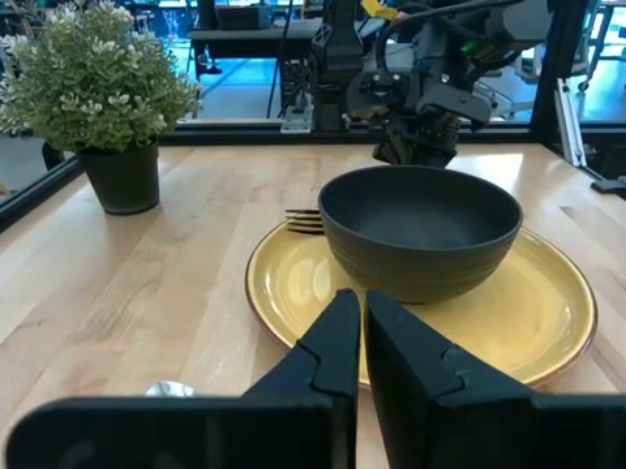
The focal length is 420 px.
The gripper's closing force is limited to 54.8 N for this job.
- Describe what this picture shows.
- A black gripper is in front of a dark bowl on a yellow plate, with a fork partly hidden behind the bowl, a potted plant to the left and a robot arm in the background.
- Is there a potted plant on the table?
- Yes, a leafy plant in a dark pot stands on the left side of the table.
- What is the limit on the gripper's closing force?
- The closing force is limited to 54.8 N.
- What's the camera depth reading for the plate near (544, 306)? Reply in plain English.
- Depth: 32.4 centimeters.
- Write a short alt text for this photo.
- A robot gripper reaches toward dishes on a light wooden table.
